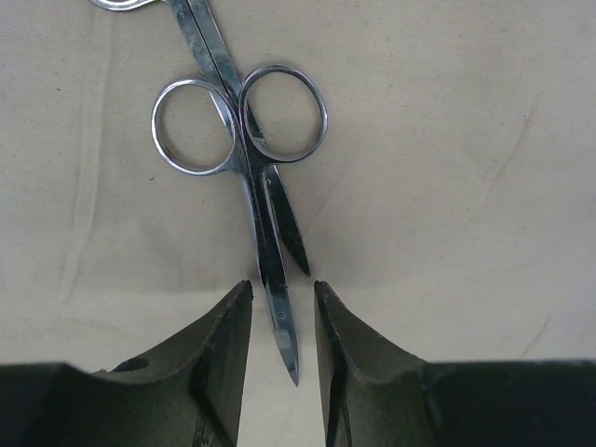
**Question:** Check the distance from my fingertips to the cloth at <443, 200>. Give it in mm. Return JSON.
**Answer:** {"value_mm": 71}

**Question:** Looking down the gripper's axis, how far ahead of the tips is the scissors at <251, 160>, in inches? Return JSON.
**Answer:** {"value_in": 0.7}

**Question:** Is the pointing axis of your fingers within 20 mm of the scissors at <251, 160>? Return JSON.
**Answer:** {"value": false}

